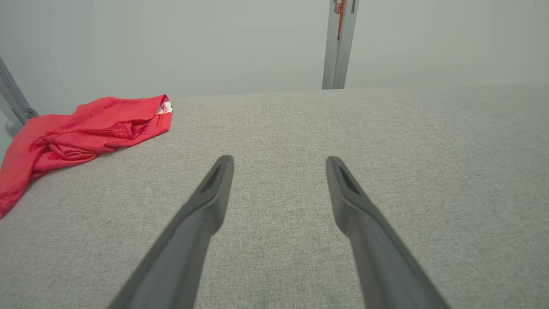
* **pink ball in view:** no
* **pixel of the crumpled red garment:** (76, 130)
